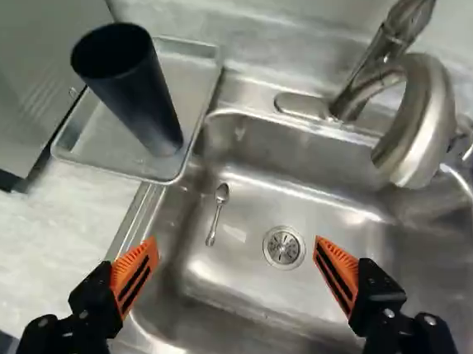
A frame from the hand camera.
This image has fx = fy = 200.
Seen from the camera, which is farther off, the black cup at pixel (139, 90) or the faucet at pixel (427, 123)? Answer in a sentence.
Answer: Comparing how far the black cup at pixel (139, 90) and the faucet at pixel (427, 123) are from the camera, the farther is the black cup.
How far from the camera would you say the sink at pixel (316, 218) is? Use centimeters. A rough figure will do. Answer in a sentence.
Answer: The distance between the lens and the sink at pixel (316, 218) is 54 centimeters.
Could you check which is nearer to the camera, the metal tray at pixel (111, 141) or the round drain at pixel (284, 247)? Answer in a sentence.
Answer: In the depth comparison of the metal tray at pixel (111, 141) and the round drain at pixel (284, 247), the closer one is the metal tray.
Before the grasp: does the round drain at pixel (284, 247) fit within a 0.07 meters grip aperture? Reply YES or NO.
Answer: NO
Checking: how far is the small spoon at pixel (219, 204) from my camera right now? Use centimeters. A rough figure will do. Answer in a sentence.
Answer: The camera sees the small spoon at pixel (219, 204) at a depth of 54 centimeters.
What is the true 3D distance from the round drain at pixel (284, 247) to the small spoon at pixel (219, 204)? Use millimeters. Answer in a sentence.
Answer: The Euclidean distance from the round drain at pixel (284, 247) to the small spoon at pixel (219, 204) measures 210 millimeters.
